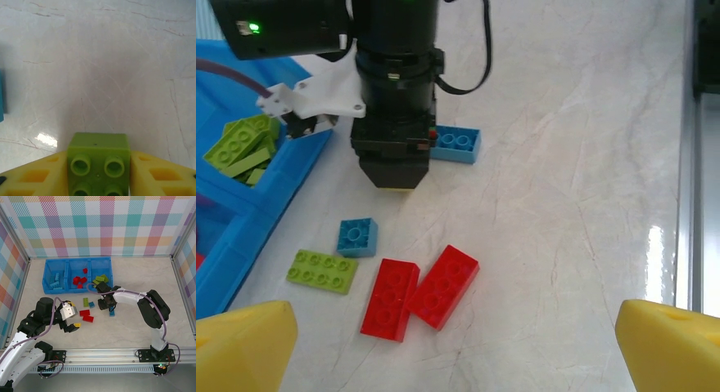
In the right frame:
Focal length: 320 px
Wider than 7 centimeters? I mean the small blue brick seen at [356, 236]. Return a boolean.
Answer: false
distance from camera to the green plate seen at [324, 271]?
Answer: Its depth is about 30.3 centimeters.
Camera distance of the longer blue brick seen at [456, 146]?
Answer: About 34.0 centimeters from the camera.
